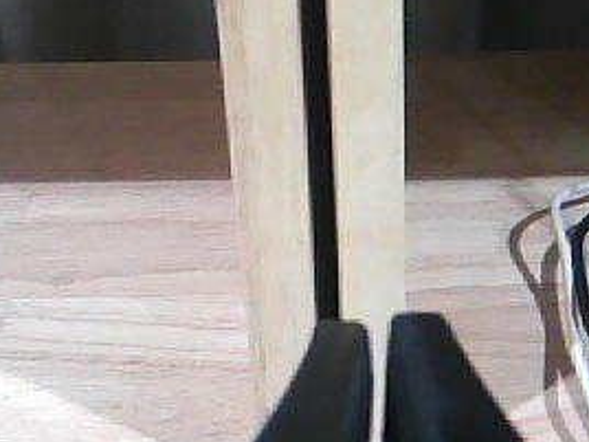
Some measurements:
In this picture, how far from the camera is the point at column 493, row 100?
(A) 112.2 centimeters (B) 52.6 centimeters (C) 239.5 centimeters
B
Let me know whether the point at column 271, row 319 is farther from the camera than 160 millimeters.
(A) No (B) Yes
B
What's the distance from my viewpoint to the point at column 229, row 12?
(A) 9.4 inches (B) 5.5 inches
A
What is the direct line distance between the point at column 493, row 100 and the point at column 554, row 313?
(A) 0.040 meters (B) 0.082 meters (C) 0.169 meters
C
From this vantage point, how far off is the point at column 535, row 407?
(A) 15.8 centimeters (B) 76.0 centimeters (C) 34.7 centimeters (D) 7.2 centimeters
C
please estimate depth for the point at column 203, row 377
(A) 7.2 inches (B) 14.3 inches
B
